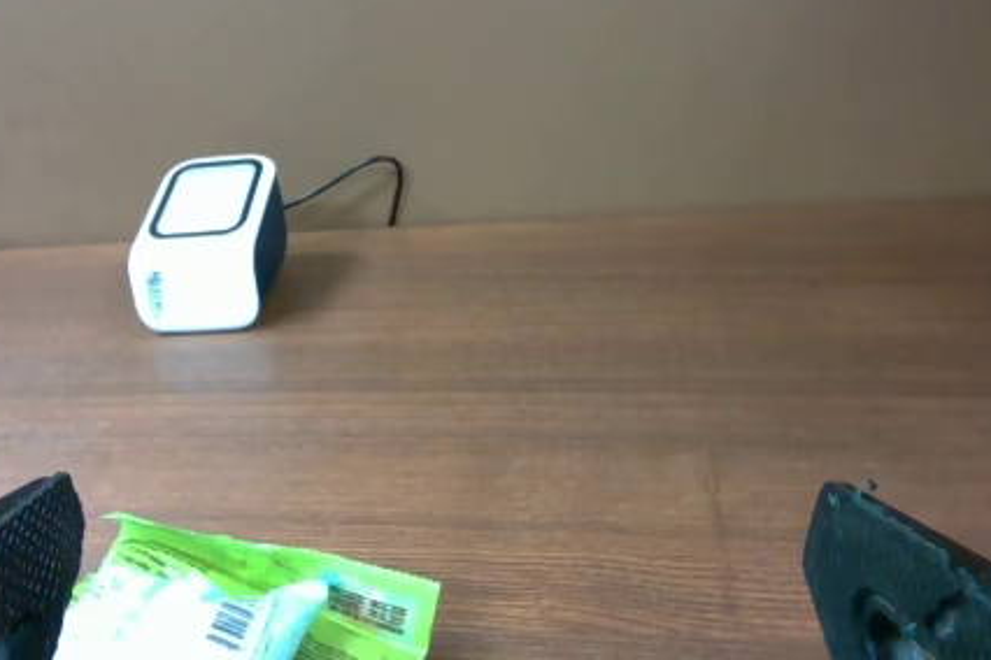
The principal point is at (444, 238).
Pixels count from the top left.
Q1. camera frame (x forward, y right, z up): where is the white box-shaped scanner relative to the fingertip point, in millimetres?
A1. 409, -156, 35

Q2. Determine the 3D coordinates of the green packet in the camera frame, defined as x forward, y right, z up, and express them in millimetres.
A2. 265, -26, -137

